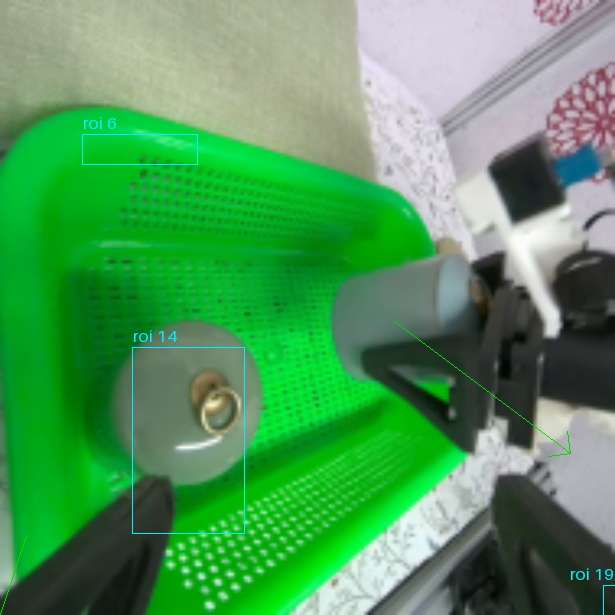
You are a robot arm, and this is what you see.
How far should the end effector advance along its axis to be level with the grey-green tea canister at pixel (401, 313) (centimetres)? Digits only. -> 13.0
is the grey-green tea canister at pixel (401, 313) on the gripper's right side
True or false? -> True
